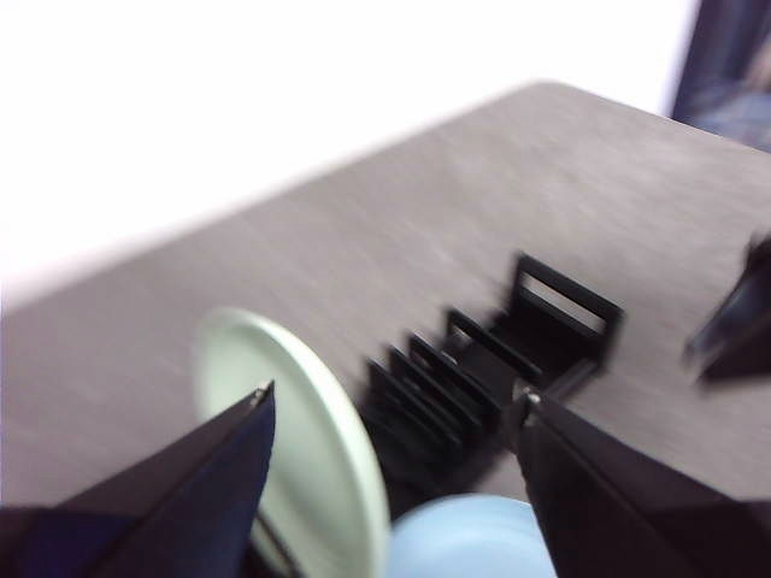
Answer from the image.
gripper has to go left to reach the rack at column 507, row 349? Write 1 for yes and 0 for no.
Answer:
0
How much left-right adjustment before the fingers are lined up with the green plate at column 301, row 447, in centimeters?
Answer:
The sideways correction needed to align the end effector with the green plate at column 301, row 447 is 6.5 centimeters to the left.
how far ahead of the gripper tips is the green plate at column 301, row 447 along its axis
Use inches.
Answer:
Ignoring sideways offset, the green plate at column 301, row 447 is ahead of the fingertips along the gripper's axis by 8.1 inches.
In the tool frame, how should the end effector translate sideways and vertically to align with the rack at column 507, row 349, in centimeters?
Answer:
Aligning the claw with the rack at column 507, row 349 in the gripper's own frame takes 9.7 centimeters to the right and 14.2 centimeters down.
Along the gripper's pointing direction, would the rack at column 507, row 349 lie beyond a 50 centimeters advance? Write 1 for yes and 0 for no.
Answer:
0
